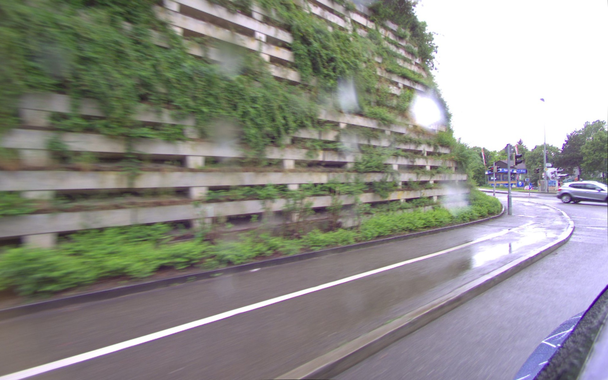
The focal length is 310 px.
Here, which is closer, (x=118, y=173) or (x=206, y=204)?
(x=118, y=173)

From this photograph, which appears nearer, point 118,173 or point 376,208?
point 118,173

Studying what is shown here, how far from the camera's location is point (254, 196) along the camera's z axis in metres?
6.78

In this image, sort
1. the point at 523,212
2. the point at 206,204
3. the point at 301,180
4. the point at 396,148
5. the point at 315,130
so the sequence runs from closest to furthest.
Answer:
the point at 206,204
the point at 301,180
the point at 315,130
the point at 396,148
the point at 523,212

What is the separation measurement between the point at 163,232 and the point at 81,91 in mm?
2707

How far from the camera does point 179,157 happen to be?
20.3 ft

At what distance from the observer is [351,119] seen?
32.0 ft

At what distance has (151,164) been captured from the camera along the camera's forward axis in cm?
586

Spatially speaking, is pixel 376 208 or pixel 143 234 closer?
pixel 143 234

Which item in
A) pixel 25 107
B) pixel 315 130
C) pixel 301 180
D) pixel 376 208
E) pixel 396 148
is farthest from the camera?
pixel 396 148

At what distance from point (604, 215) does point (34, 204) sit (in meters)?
20.3

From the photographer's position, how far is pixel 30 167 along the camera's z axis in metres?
4.46

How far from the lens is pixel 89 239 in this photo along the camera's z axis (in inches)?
187

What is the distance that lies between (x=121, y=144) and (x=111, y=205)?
103cm

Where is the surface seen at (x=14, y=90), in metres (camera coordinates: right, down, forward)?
(-4.06, -1.32, 4.47)

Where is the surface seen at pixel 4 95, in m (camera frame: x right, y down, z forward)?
(-4.17, -1.24, 4.44)

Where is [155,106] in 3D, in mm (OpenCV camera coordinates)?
(-2654, -1414, 5785)

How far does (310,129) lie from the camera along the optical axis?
27.5ft

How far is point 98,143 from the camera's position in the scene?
16.8 ft

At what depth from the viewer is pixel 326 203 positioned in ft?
26.5

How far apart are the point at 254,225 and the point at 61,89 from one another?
402 cm

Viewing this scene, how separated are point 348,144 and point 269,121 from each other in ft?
9.52

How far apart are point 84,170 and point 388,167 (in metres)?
8.17
